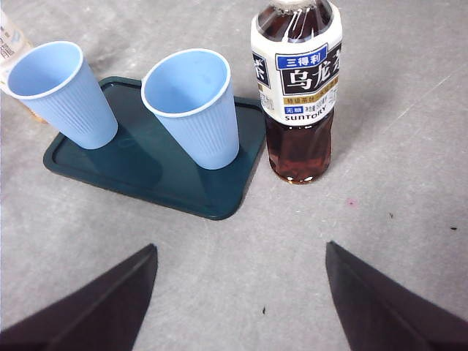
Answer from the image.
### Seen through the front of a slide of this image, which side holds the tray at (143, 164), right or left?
left

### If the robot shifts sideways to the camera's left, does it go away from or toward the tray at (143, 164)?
toward

